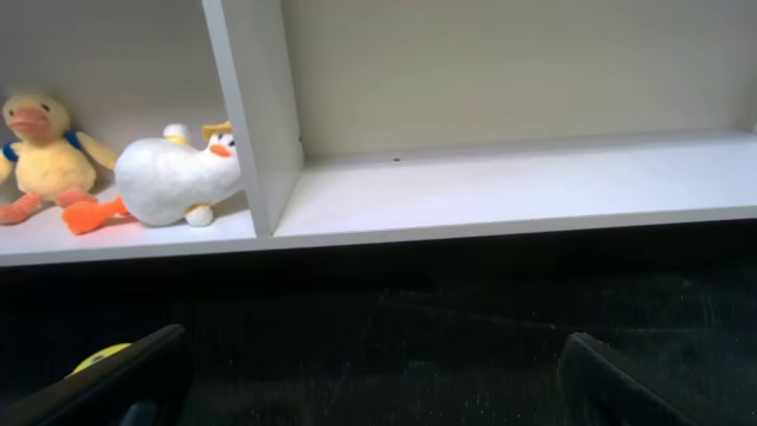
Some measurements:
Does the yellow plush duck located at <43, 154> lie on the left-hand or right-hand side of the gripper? For the yellow plush duck located at <43, 154>, it's left.
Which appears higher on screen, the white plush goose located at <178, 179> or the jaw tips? The white plush goose located at <178, 179> is higher in the camera image.
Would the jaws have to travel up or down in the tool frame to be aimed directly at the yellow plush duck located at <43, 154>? For pointing at the yellow plush duck located at <43, 154>, the required vertical shift in the gripper frame is down.
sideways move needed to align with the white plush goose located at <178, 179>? Estimate: 16.6 cm left.
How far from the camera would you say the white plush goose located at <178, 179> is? Around 31.4 cm.
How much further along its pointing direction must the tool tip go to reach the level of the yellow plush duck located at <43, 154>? Roughly 28.4 cm ahead of the tips.
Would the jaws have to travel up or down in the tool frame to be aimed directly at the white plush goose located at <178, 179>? For pointing at the white plush goose located at <178, 179>, the required vertical shift in the end effector's frame is down.
